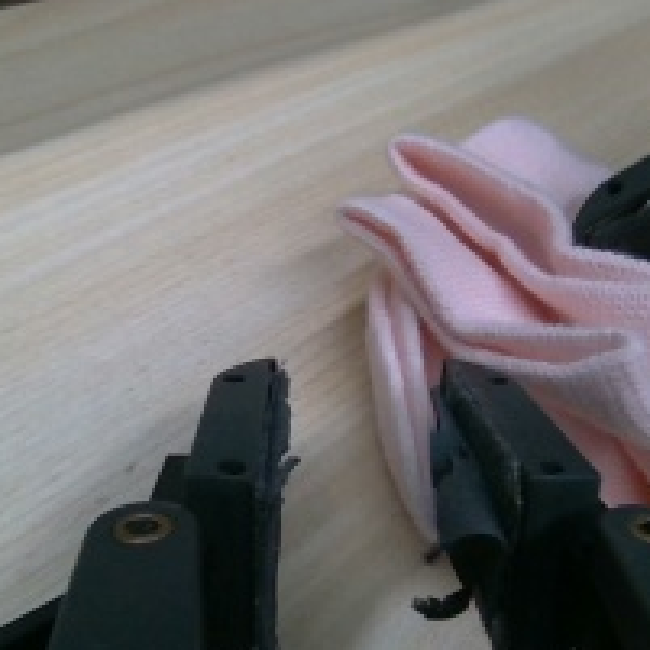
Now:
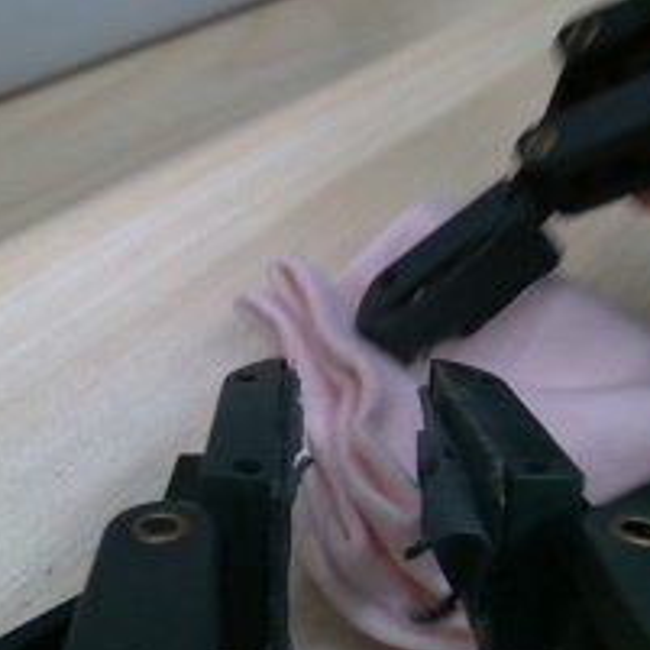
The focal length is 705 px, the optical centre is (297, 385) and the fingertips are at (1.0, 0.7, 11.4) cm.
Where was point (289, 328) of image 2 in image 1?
[391, 255]
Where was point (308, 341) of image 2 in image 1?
[409, 275]
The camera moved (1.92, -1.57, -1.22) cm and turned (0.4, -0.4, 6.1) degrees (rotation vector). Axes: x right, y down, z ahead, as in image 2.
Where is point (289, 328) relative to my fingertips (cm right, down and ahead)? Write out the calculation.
In image 1: (391, 255)
Lens distortion: small
With the camera's turn undone = (391, 255) rotated by (-0.4, 0.4, -6.1) degrees = (382, 250)
Disparity in x = 382 − 289 = 93 px
Pixels from centre = 382 − 297 = 85 px
Depth = (focal length × move right − pixels from centre × move ahead) ÷ disparity = (705 × 1.92 − 85 × (-1.22)) ÷ 93 = (1353.6 − (-103.7)) ÷ 93 = 1457.3 ÷ 93 = 15.7 cm
Right of the camera = (x − centre x) × depth ÷ focal length = (289 − 297) × 15.7 ÷ 705 = -0.2 cm
Down from the camera = (y − centre y) × depth ÷ focal length = (328 − 385) × 15.7 ÷ 705 = -1.3 cm
From the fingertips = (right, down, depth) − fingertips = (-0.2, -1.3, 15.7) − (1.0, 0.7, 11.4) = (-1.2, -2.0, 4.3) cm
Between the fingers? no
